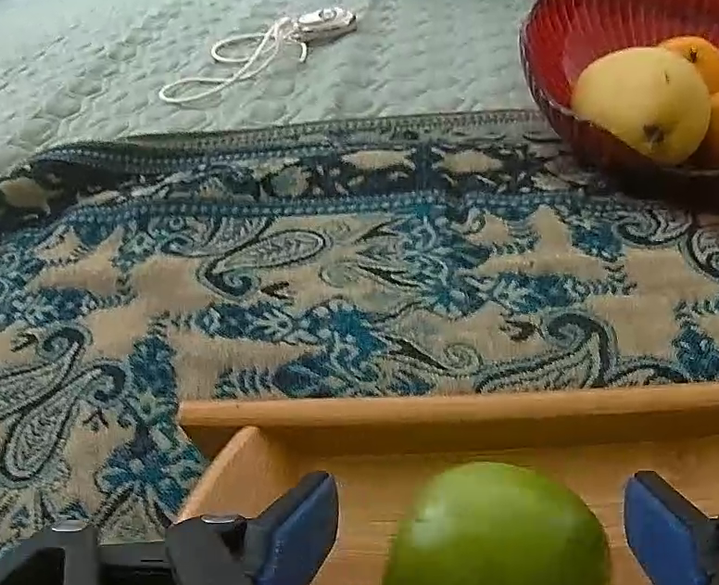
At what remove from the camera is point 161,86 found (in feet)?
1.90

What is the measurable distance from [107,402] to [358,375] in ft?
0.34

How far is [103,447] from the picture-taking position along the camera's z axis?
245 millimetres

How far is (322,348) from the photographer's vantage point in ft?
0.92

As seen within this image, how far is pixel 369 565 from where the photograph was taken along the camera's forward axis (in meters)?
0.20

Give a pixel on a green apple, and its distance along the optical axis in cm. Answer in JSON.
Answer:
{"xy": [497, 580], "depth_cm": 13.0}

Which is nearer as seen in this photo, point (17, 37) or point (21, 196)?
point (21, 196)

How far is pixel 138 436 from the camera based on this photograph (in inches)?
9.82

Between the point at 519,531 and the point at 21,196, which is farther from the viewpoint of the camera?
the point at 21,196

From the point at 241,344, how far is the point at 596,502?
15.4 cm

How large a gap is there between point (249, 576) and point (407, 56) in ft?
1.79

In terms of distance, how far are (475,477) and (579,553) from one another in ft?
0.09

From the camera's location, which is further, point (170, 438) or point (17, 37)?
point (17, 37)

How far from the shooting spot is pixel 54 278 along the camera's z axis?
333 mm

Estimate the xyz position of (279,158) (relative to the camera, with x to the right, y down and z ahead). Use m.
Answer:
(-0.050, -0.080, 0.411)

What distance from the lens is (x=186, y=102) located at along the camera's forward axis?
20.88 inches

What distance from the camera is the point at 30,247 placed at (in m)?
0.37

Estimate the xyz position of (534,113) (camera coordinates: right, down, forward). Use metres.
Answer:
(0.116, -0.123, 0.451)
